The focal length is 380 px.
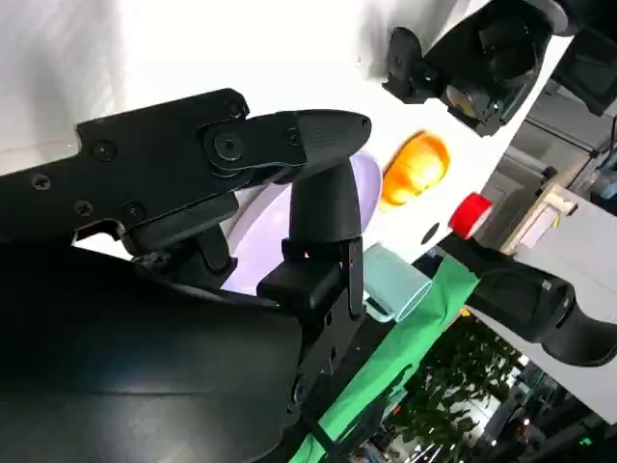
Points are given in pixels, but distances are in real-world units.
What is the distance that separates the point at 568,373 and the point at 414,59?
2.79 meters

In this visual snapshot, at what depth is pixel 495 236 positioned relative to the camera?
2176mm

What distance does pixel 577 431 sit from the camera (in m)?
3.92

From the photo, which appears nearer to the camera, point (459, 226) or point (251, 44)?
point (251, 44)

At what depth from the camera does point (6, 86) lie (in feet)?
0.47

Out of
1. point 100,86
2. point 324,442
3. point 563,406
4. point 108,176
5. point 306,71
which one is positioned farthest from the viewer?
point 563,406

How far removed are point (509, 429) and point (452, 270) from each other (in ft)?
13.60

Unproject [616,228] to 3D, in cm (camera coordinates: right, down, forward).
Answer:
(157.4, -3.4, 191.3)

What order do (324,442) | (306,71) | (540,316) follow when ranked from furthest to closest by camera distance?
(540,316), (324,442), (306,71)

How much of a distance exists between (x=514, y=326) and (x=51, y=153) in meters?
1.53

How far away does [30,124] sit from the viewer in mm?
156

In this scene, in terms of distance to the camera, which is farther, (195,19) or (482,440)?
(482,440)

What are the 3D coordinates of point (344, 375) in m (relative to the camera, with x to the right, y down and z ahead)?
(0.086, 0.341, 0.911)

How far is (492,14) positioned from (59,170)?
26.9 centimetres

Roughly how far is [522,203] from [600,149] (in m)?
0.49

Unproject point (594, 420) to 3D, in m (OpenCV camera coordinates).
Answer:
(2.940, 1.914, 3.857)

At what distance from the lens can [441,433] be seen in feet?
14.04

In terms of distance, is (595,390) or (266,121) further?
(595,390)

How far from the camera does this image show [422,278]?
53.7 centimetres

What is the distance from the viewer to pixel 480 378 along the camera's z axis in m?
4.36

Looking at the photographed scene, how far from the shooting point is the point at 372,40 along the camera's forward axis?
0.909ft

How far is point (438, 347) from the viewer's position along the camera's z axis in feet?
14.73

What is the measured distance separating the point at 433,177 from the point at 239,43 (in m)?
0.28
